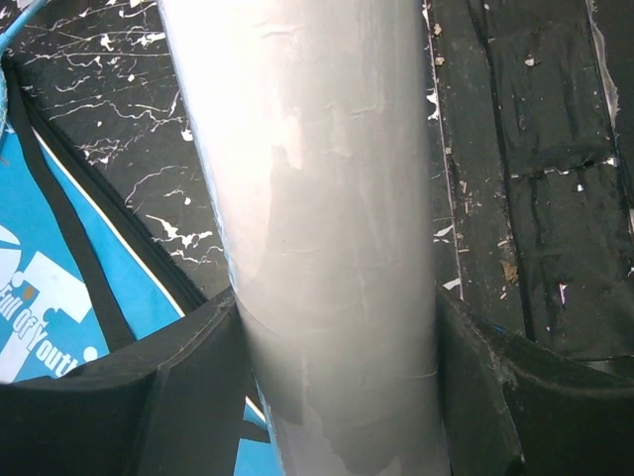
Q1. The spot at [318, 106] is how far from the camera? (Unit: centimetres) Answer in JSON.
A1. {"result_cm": 8.3}

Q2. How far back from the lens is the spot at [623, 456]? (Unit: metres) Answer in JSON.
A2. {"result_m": 0.047}

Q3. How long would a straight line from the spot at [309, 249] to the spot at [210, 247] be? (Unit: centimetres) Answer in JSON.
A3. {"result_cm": 24.6}

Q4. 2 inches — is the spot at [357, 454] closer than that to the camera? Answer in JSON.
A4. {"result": false}

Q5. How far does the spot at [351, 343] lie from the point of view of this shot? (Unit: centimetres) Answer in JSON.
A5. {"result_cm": 10.0}

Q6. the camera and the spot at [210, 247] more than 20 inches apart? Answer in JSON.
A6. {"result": false}

